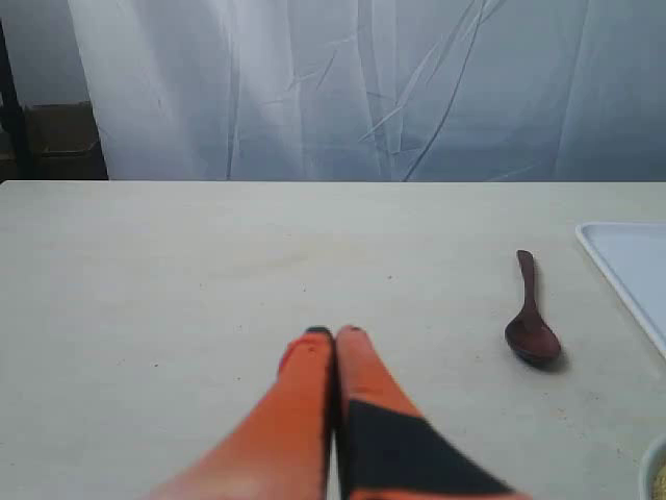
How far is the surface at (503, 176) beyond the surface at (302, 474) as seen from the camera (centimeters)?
around 78 centimetres
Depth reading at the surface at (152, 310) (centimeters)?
around 45 centimetres
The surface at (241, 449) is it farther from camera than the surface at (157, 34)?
no
